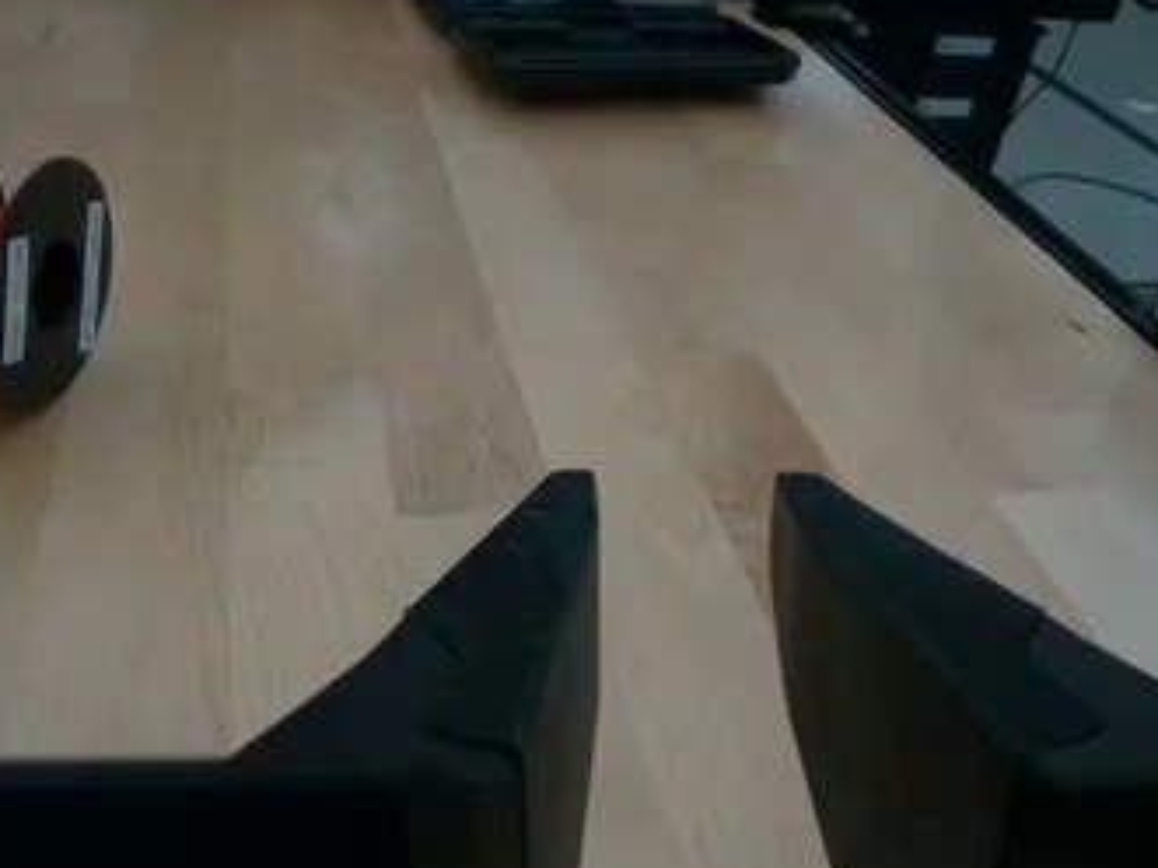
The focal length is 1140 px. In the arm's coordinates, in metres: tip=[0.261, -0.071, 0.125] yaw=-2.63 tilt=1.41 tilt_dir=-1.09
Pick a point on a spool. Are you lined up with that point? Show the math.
Spool: at (43, 299)
Going straight down, the gripper lands: below the picture
Gap right in the picture ≈ -0.141 m
Gap up in the picture ≈ 0.177 m
Picture right, in the arm's axes = (cos(yaw), sin(yaw)) = (cos(-2.63), sin(-2.63)) = (-0.872, -0.490)
Picture up, in the arm's axes = (-sin(yaw), cos(yaw)) = (0.490, -0.872)
Move = gap right × picture right + gap up × picture up = -0.141 × (-0.872, -0.490) + 0.177 × (0.490, -0.872) = (0.210, -0.085) m
Goal = tip + move = (0.261, -0.071) + (0.210, -0.085) = (0.471, -0.156) m
Length of the move = √(0.210² + (-0.085)²) = 0.227 m
Lined up (within 0.02 m)? 0.227 ≥ 0.02, so no
